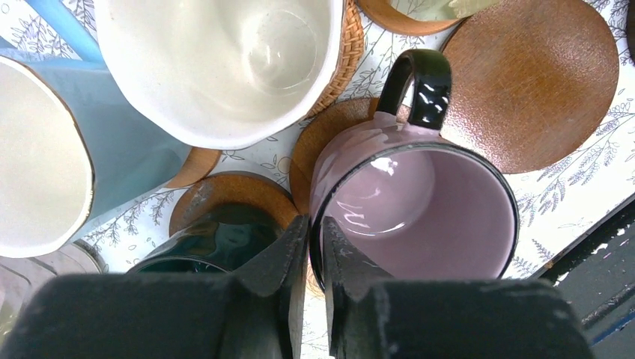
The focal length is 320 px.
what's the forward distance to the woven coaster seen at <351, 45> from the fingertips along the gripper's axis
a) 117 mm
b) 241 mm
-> a
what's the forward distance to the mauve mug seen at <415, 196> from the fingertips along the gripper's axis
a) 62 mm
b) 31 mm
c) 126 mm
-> b
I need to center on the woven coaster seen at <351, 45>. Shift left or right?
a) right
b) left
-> a
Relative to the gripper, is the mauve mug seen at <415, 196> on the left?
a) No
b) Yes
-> a
